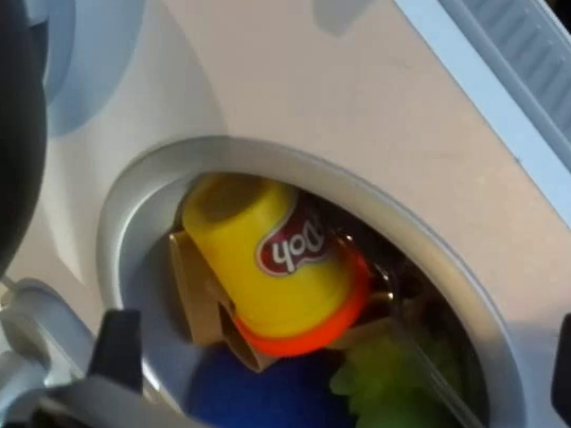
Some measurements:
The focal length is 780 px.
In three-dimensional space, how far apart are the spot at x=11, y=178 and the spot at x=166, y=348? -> 0.143 meters
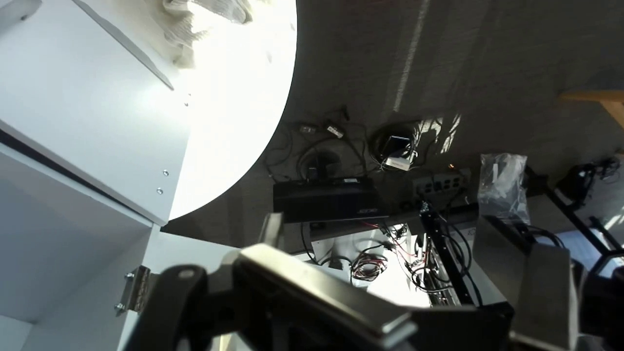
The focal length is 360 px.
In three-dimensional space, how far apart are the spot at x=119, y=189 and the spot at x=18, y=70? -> 0.137 meters
